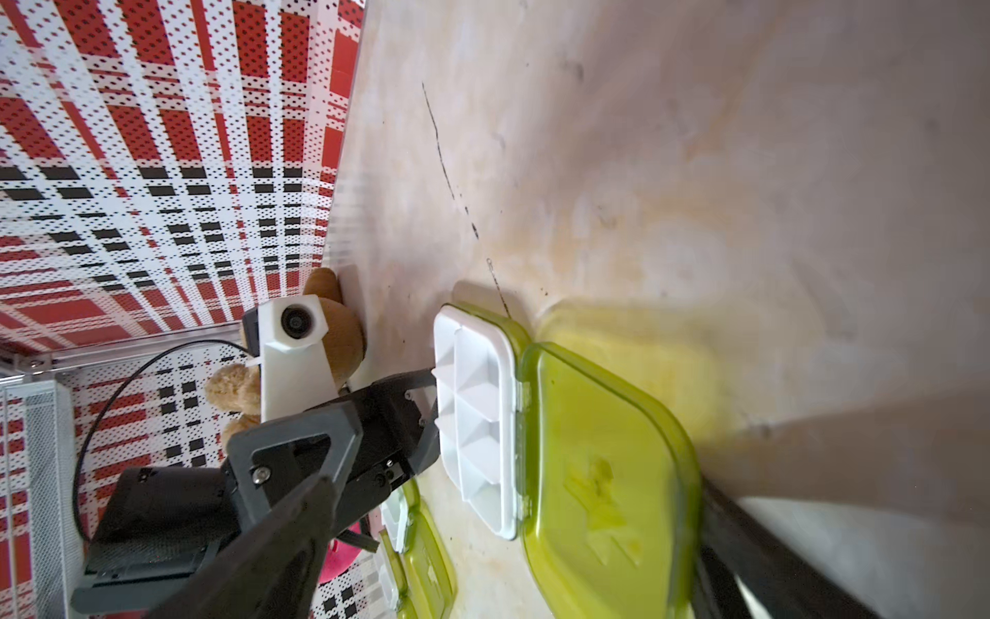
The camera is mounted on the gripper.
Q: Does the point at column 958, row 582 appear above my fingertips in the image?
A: No
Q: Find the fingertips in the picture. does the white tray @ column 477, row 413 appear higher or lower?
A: Higher
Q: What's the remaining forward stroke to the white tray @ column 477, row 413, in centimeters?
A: 5.5 centimeters
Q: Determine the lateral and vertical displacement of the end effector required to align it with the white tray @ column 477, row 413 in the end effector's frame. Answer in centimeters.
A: Left by 1.0 centimeters and down by 2.1 centimeters
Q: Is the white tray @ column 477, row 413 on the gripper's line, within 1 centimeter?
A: No
